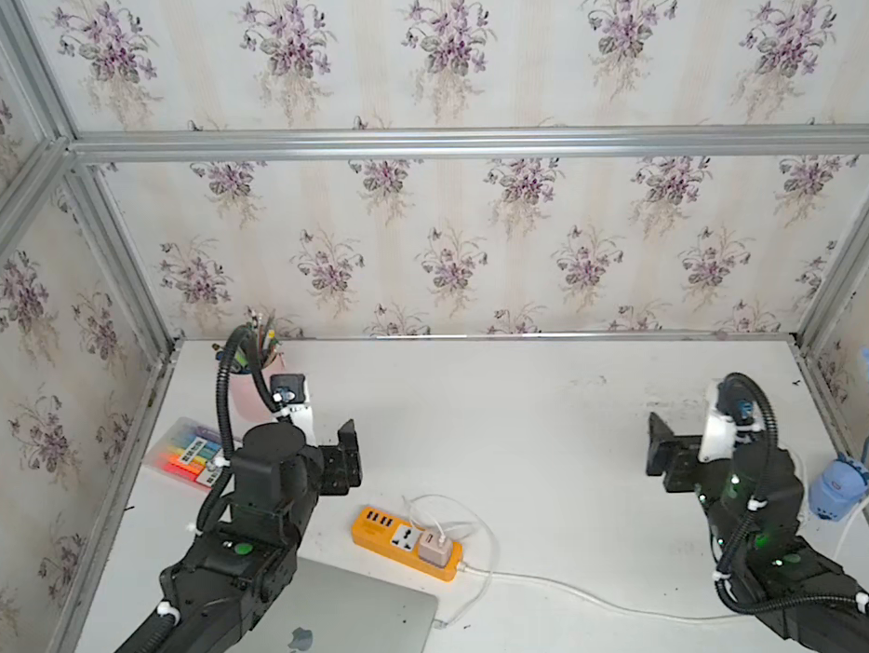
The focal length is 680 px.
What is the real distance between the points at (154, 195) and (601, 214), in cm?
68.9
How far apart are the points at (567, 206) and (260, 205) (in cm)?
47.9
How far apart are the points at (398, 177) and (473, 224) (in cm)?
14.0
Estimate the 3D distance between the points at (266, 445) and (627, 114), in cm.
70.7
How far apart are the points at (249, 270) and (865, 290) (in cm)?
102.6
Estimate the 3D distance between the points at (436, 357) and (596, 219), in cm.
35.9
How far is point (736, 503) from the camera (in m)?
0.651
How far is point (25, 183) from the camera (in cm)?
85.2
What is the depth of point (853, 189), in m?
1.041
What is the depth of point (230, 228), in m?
1.077
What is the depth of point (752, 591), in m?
0.631
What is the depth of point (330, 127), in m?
0.968
